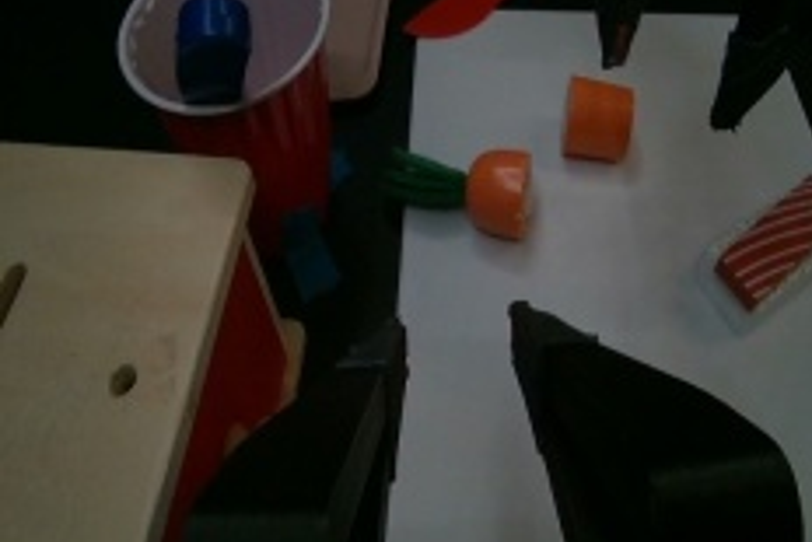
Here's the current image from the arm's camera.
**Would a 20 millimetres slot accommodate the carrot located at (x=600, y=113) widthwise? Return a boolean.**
false

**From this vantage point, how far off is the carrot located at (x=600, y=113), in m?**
roughly 0.333 metres

